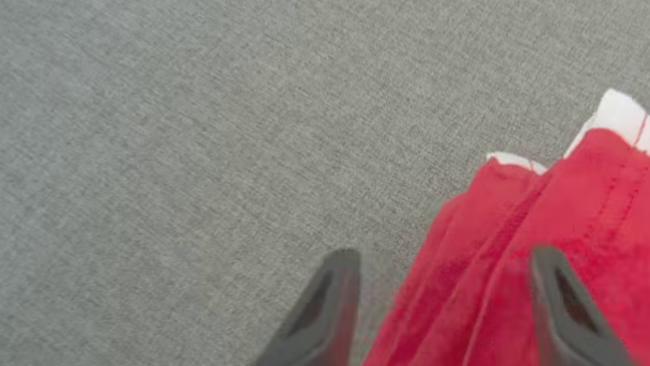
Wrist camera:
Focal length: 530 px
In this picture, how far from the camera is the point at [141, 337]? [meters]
0.158

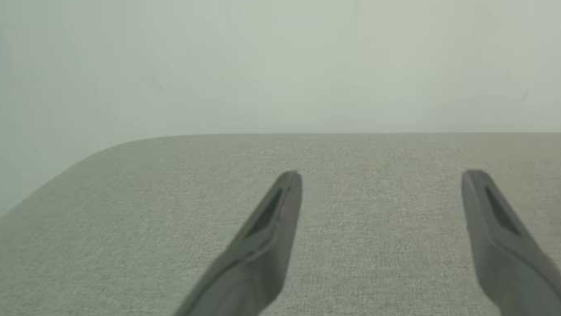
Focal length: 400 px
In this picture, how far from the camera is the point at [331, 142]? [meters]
0.457

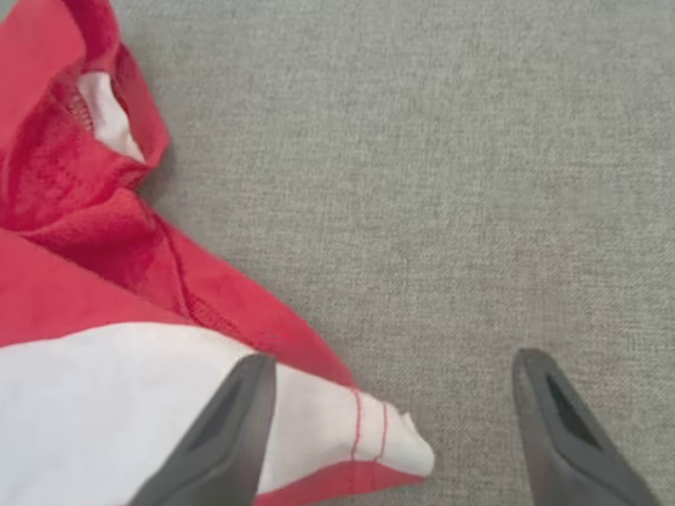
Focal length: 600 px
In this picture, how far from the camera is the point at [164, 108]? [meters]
0.219

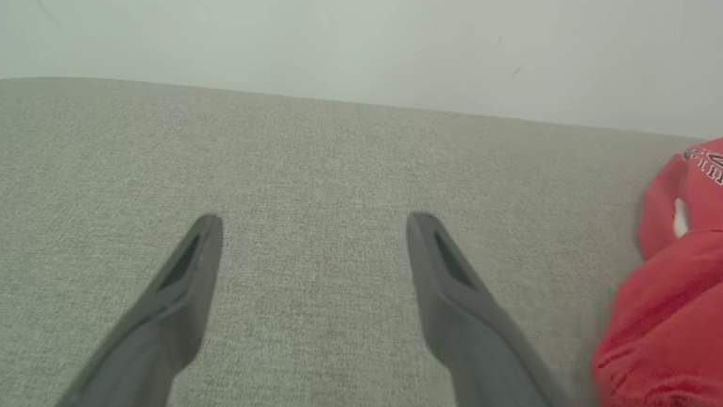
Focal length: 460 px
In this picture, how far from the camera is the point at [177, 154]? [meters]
0.295

